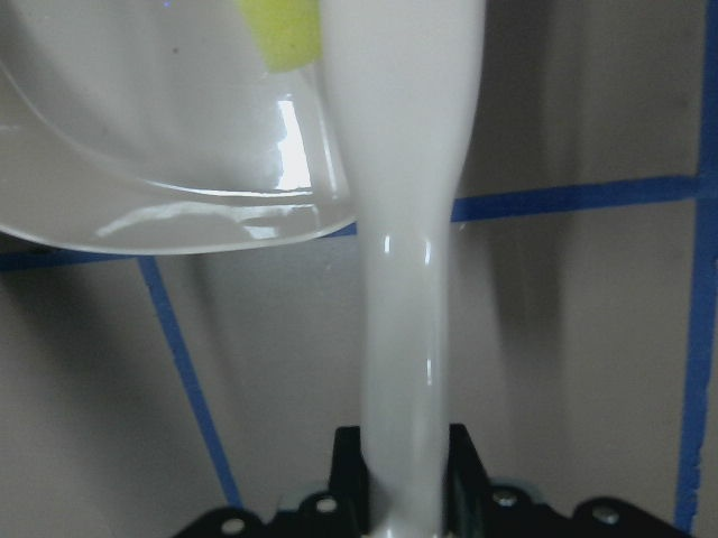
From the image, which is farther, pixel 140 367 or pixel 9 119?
pixel 140 367

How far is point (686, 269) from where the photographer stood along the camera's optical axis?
20.1cm

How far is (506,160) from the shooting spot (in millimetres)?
198

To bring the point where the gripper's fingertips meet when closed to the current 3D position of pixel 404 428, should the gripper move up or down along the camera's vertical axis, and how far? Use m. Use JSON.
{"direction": "up", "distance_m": 0.019}

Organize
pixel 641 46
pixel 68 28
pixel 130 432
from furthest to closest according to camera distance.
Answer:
pixel 130 432
pixel 68 28
pixel 641 46

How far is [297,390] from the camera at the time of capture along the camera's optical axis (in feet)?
0.865

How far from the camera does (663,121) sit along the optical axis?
7.15 inches

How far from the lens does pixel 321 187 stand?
0.211m

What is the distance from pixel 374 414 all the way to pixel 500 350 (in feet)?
0.387

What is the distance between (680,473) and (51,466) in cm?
35.7

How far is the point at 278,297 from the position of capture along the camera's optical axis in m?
0.243

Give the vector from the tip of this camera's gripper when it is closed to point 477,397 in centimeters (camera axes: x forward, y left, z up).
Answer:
(8.4, -4.3, -0.2)

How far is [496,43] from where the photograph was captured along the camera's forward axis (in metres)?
0.182

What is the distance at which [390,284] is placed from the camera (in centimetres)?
12.7

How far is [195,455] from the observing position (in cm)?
29.8

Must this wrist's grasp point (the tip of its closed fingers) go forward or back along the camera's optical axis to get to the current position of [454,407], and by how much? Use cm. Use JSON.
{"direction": "forward", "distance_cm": 8.9}

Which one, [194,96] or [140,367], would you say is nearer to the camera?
[194,96]

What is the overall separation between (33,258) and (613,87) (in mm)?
272

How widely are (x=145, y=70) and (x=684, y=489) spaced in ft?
0.989

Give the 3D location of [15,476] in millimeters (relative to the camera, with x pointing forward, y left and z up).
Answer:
(341, 228, -136)

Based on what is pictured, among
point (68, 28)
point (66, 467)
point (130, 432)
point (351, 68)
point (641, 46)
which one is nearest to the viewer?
point (351, 68)

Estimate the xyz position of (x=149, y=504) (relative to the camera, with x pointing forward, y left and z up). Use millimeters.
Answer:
(325, 132, -147)

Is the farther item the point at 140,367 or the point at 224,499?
the point at 224,499

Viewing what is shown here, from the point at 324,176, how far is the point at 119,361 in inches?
6.32

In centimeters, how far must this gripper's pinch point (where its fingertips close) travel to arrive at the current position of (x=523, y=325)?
9.3

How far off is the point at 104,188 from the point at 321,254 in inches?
3.88

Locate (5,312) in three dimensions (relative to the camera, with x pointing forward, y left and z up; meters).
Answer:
(0.281, 0.193, -0.022)
